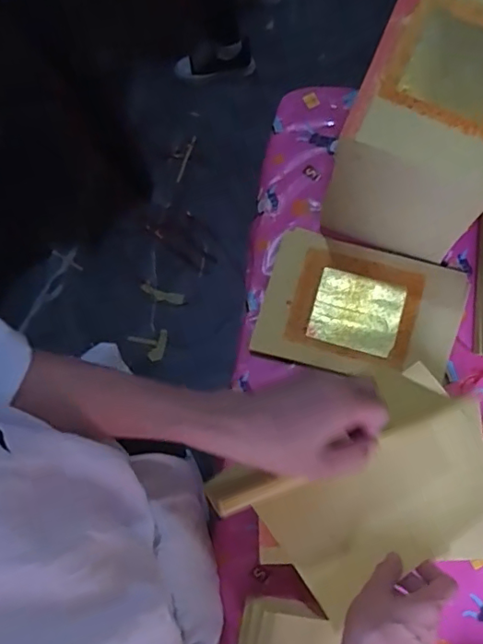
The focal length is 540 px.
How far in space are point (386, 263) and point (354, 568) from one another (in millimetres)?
356

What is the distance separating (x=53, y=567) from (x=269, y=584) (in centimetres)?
38.9

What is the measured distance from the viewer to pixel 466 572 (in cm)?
55.3

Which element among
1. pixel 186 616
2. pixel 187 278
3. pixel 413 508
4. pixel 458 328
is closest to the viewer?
pixel 186 616

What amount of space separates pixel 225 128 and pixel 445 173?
1186 mm

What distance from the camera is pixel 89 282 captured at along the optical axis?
5.160 ft

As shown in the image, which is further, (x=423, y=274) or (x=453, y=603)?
(x=423, y=274)

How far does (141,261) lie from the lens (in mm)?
1571

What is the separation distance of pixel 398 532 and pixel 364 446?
0.17 meters

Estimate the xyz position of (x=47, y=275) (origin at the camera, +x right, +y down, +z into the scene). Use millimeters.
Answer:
(-524, -118, 1582)

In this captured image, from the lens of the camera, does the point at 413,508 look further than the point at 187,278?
No

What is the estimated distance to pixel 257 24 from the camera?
5.351ft

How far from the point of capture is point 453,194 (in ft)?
1.75

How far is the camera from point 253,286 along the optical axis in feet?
2.24

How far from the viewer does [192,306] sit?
1498 millimetres

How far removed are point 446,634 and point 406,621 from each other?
187 millimetres

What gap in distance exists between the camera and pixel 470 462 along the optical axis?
1.647 ft

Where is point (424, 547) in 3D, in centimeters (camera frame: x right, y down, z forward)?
(17.7, 22.0, 49.3)

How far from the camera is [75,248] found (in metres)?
1.59

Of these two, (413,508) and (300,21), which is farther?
(300,21)

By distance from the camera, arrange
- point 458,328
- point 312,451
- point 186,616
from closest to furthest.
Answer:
point 312,451
point 186,616
point 458,328

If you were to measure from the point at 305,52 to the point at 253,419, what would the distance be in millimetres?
1588

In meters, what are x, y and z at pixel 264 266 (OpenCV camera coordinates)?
(0.031, -0.067, 0.686)
